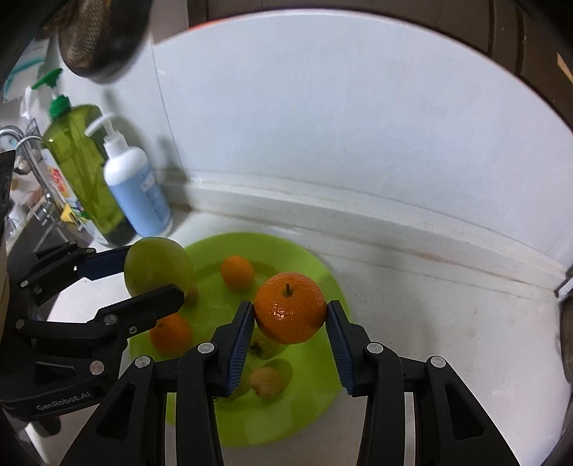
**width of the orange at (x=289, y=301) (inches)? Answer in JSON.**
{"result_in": 1.5}

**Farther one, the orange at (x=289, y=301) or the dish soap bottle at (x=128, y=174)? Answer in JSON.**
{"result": "dish soap bottle"}

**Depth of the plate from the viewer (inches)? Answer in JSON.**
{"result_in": 5.4}

